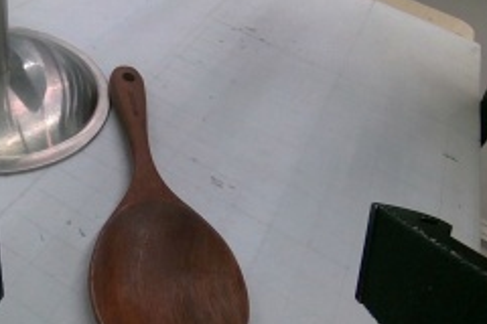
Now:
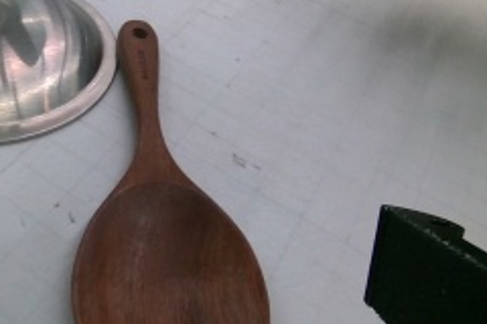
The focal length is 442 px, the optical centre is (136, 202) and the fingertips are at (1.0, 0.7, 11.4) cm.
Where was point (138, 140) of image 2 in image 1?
[134, 166]
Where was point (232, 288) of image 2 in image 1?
[217, 284]
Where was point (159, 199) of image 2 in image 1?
[154, 214]
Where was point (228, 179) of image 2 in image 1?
[209, 196]
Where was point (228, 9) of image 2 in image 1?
[200, 54]
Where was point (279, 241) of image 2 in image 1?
[252, 246]
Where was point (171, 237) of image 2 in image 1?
[166, 245]
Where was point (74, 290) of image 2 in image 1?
[90, 289]
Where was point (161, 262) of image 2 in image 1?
[159, 265]
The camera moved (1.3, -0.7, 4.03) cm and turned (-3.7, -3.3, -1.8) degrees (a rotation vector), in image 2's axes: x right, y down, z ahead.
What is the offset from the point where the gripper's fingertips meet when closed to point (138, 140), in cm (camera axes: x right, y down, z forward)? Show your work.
Match in image 1: (134, 166)
Lens distortion: small
Corrected for the turn = (134, 166) rotated by (3.7, 3.3, 1.8) degrees = (161, 137)
Shift in x = 161 - 138 = 23 px
Pixels from centre = 161 - 136 = 25 px
Depth = (focal length * move right - pixels from centre * move ahead) / shift = (442 * 1.3 - 25 * 4.03) / 23 = (574.6 - 100.75) / 23 = 473.85 / 23 = 20.6 cm
Right of the camera = (x - centre x) * depth / focal length = (138 - 136) * 20.6 / 442 = 0.1 cm
Down from the camera = (y - centre y) * depth / focal length = (140 - 202) * 20.6 / 442 = -2.9 cm
Offset = (right, down, depth) - fingertips = (0.1, -2.9, 20.6) - (1.0, 0.7, 11.4) = (-0.9, -3.6, 9.2) cm
Between the fingers? no
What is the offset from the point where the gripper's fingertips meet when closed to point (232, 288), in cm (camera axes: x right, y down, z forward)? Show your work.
Match in image 1: (217, 284)
Lens distortion: small
Corrected for the turn = (217, 284) rotated by (3.7, 3.3, 1.8) degrees = (240, 258)
Shift in y = 258 - 288 = -30 px
Pixels from centre = 258 - 202 = 56 px
Depth = (focal length * move down - pixels from centre * move ahead) / shift = (442 * (-0.7) - 56 * 4.03) / (-30) = (-309.4 - 225.68) / (-30) = -535.08 / (-30) = 17.8 cm
Right of the camera = (x - centre x) * depth / focal length = (232 - 136) * 17.8 / 442 = 3.9 cm
Down from the camera = (y - centre y) * depth / focal length = (288 - 202) * 17.8 / 442 = 3.5 cm
Offset = (right, down, depth) - fingertips = (3.9, 3.5, 17.8) - (1.0, 0.7, 11.4) = (2.9, 2.8, 6.4) cm
Between the fingers? no
